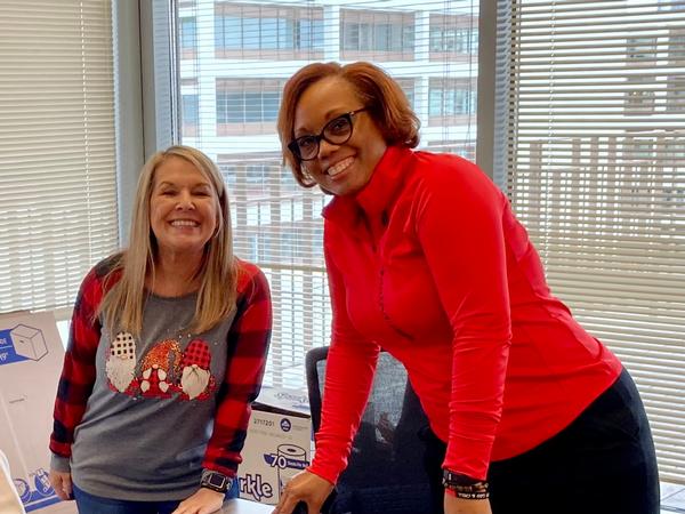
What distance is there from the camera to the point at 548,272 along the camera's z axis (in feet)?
8.34

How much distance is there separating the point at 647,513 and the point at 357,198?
0.75 meters

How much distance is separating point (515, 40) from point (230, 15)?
1.16 metres

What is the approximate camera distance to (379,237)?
1.57 metres

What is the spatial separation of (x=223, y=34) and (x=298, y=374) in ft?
4.22

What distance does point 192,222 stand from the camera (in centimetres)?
207

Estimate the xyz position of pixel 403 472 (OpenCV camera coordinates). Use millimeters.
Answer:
(140, 494, 1991)

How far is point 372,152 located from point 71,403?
1148 millimetres

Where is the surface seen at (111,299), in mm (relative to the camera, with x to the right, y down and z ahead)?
(-564, 105, 2119)

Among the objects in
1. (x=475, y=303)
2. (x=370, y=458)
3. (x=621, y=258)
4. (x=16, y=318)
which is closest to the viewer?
(x=475, y=303)

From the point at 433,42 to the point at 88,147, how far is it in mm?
1422

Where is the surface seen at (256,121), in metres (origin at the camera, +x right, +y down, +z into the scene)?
(-0.32, -0.50, 3.18)

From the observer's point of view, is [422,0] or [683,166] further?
[422,0]

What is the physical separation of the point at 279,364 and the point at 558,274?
45.5 inches

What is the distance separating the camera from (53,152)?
324 centimetres

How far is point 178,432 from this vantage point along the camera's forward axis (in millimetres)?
2064

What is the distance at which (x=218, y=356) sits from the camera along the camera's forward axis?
6.83ft

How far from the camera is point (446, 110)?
2.75 metres

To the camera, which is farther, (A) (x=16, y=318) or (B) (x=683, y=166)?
(A) (x=16, y=318)

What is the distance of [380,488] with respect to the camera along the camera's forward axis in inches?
79.1

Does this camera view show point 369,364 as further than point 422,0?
No

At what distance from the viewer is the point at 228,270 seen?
83.8 inches

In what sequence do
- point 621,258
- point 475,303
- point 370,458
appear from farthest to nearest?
point 621,258
point 370,458
point 475,303
